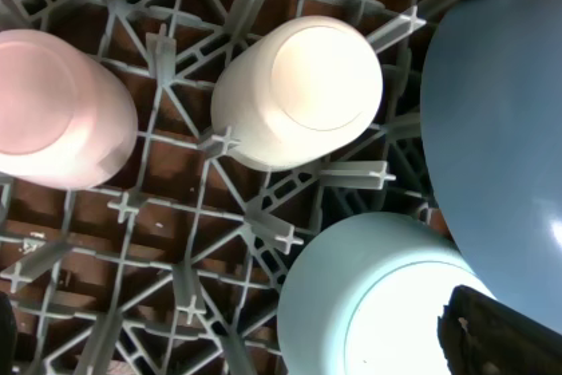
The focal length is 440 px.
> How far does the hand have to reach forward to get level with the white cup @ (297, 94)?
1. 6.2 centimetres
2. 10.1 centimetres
2
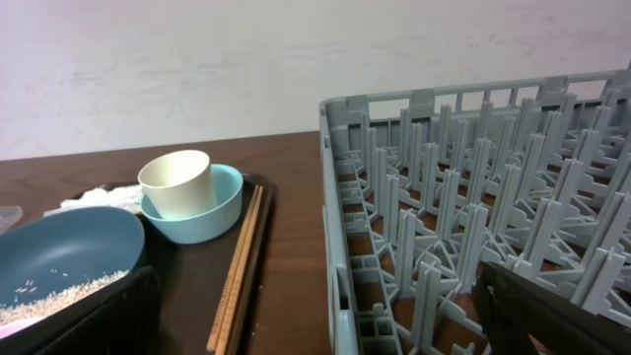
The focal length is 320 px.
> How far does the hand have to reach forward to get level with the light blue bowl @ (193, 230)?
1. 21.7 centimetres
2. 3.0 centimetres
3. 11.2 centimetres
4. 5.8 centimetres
1
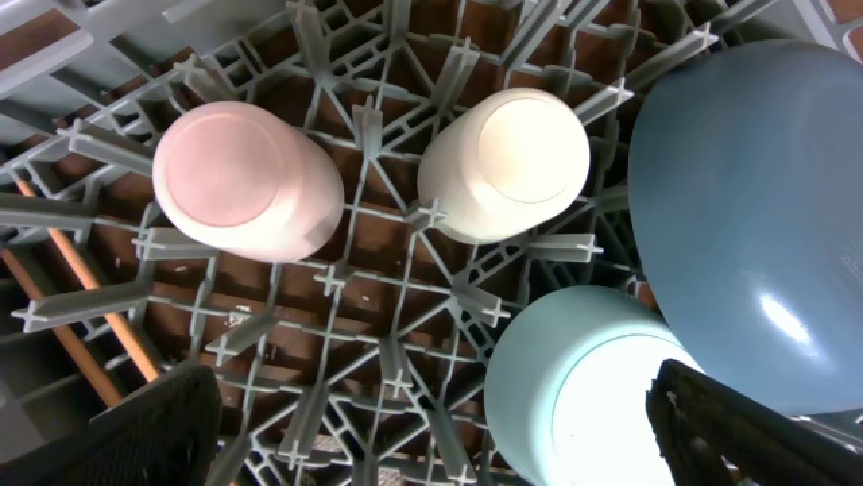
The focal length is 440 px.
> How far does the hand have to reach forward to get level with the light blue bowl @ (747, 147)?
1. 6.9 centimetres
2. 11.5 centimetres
2
